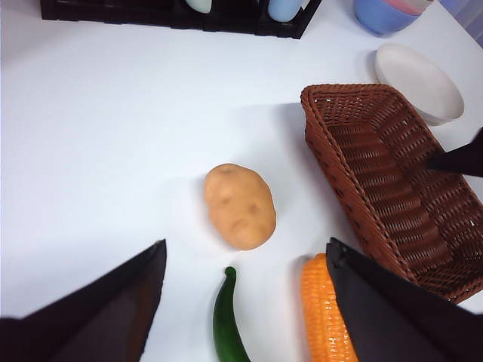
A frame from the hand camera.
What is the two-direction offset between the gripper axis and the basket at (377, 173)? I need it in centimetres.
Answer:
18 cm to the right / 8 cm down
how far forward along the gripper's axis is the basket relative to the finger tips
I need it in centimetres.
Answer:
34 cm
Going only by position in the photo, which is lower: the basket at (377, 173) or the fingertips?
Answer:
The fingertips
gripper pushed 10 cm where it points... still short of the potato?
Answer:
Yes
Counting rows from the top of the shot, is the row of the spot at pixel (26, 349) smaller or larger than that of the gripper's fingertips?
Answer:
Larger
